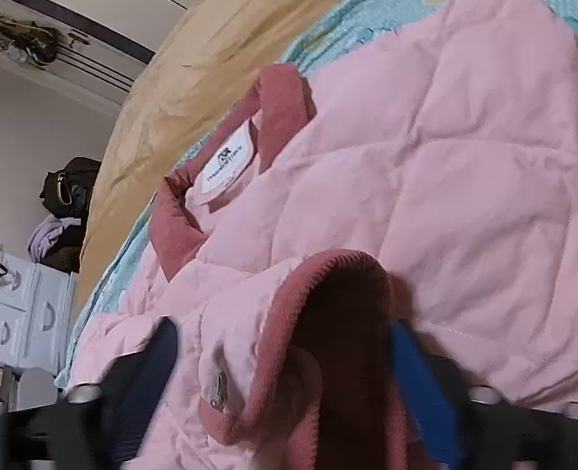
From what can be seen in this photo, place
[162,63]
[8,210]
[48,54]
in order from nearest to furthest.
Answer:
[162,63], [8,210], [48,54]

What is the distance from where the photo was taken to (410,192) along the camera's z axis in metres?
0.134

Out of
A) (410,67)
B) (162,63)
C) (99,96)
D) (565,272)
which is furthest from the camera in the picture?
(99,96)

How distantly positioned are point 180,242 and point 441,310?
266 millimetres

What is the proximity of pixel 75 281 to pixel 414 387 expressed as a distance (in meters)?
1.795

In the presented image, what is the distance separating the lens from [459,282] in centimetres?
11.2

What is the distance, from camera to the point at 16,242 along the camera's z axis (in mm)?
1670

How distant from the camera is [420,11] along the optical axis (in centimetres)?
23.8

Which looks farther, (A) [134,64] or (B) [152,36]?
(A) [134,64]

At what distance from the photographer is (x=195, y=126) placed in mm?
510

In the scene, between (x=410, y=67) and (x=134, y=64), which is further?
(x=134, y=64)

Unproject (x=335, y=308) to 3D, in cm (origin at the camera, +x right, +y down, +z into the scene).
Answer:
(1.6, 2.6, 12.1)

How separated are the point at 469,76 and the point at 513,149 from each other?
4.1cm

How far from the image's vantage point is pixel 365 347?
0.378ft

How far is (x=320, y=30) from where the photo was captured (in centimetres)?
32.6

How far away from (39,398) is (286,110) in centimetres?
144.4

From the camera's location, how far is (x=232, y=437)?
0.098 meters

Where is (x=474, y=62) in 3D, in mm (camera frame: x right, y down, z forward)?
(82, -76, 126)

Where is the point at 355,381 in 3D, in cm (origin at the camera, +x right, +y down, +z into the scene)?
(2.3, 5.1, 11.3)

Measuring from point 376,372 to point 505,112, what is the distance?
10.9 centimetres

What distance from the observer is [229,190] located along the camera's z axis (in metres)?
0.319

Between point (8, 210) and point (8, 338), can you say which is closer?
point (8, 338)

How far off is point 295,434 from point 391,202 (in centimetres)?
9.4
